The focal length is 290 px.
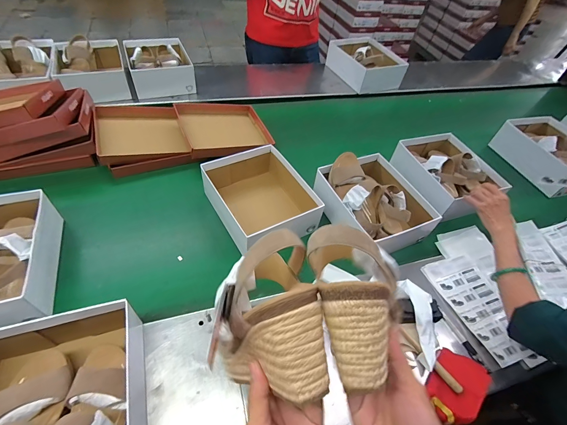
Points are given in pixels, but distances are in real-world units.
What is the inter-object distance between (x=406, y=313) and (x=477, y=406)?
0.617ft

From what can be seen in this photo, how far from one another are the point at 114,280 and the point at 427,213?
770 mm

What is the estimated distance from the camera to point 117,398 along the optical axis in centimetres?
43.2

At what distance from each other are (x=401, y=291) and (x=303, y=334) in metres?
0.502

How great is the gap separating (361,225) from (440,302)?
250 mm

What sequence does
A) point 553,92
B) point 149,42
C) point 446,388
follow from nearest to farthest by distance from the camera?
point 446,388 < point 149,42 < point 553,92

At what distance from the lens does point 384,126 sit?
138.7 centimetres

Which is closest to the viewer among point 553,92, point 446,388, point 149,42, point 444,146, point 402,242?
point 446,388

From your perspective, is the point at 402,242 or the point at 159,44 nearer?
the point at 402,242

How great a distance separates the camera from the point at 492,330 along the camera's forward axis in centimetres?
63.2

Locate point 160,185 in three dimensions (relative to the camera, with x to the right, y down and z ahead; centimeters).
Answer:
(-35.8, -7.8, 83.8)

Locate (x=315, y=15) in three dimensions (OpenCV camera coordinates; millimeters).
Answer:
(154, -954, 1398)

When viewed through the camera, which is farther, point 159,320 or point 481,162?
point 481,162

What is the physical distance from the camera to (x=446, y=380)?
0.556 metres

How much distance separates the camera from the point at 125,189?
2.704ft

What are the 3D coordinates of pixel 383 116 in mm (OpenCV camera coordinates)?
(478, -458, 1379)

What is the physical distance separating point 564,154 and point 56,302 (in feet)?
4.897

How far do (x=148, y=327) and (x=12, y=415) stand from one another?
21.0 centimetres

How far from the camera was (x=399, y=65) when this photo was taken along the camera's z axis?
51.96 inches

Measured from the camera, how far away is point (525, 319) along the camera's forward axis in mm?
555

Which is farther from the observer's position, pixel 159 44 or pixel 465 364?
pixel 159 44

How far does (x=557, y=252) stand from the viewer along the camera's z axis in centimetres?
78.2

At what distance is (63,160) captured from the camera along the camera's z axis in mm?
795
